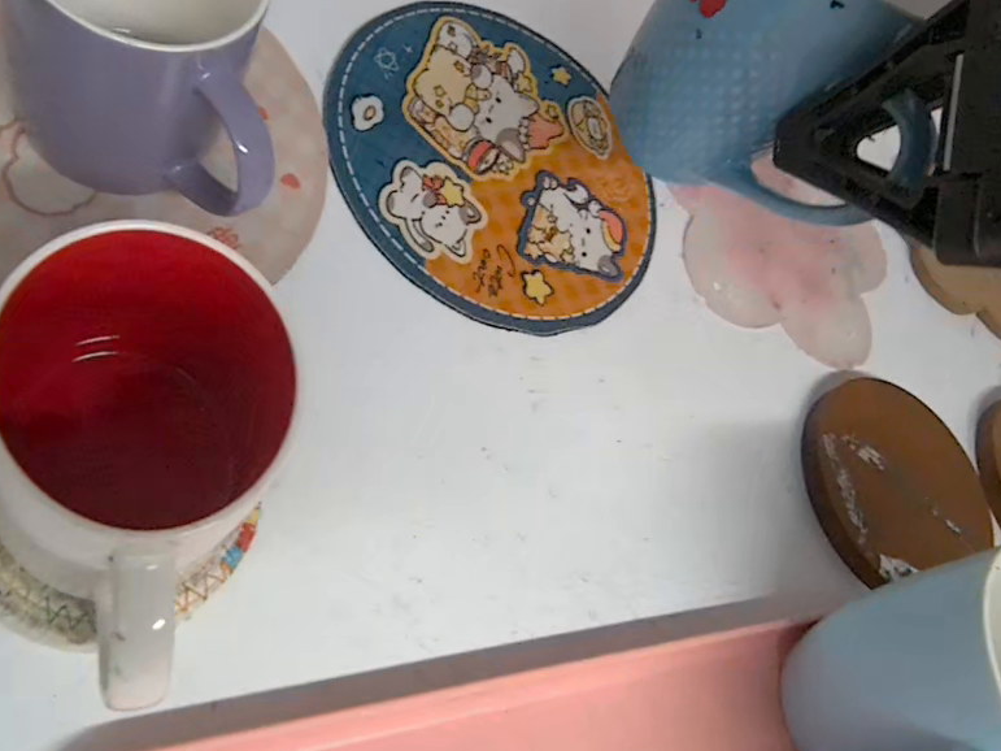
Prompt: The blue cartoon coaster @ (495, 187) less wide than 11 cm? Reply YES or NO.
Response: NO

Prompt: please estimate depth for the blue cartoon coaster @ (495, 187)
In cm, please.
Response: The z-distance from the camera to the blue cartoon coaster @ (495, 187) is 42.2 cm.

